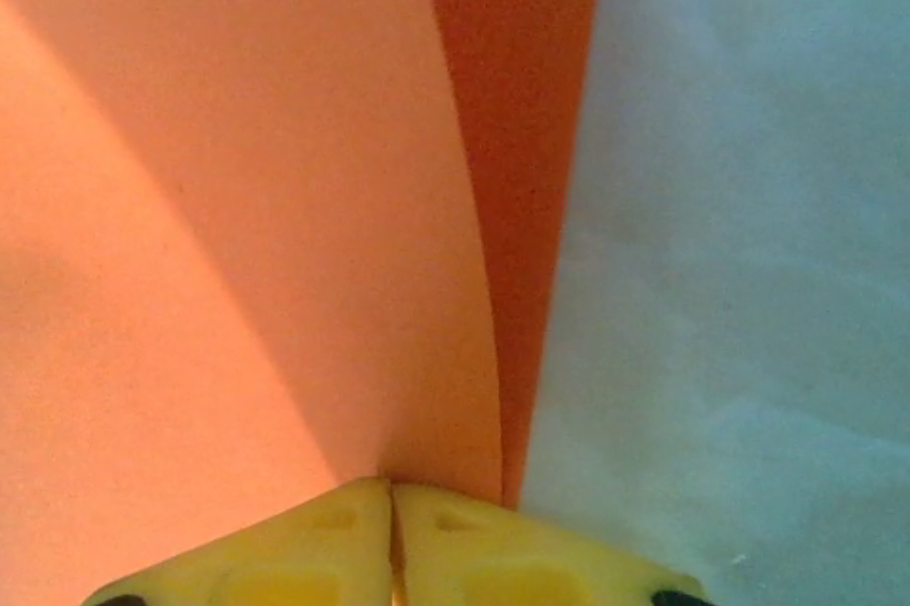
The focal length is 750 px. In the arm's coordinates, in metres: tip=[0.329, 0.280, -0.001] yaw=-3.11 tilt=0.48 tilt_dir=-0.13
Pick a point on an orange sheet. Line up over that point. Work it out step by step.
Orange sheet: at (176, 90)
Going straight down, the gripper lands at: (412, 516)
Offset right in the picture ≈ -0.024 m
Offset up in the picture ≈ 0.052 m
Picture right, in the arm's axes = (cos(yaw), sin(yaw)) = (cos(-3.11), sin(-3.11)) = (-1.000, -0.032)
Picture up, in the arm's axes = (-sin(yaw), cos(yaw)) = (0.032, -1.000)
Move = offset right × picture right + offset up × picture up = -0.024 × (-1.000, -0.032) + 0.052 × (0.032, -1.000) = (0.026, -0.051) m
Goal = tip + move = (0.329, 0.280) + (0.026, -0.051) = (0.355, 0.229) m
Length of the move = √(0.026² + (-0.051)²) = 0.057 m
Lined up before the move (within 0.02 m)? 0.057 ≥ 0.02, so no
